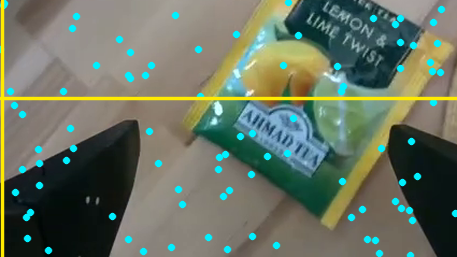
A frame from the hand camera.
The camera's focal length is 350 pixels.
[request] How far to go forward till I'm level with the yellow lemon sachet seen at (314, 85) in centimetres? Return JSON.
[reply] {"estimate_cm": 1.8}
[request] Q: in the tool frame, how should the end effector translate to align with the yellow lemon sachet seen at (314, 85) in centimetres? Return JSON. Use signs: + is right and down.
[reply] {"right_cm": 1.7, "down_cm": -1.1}
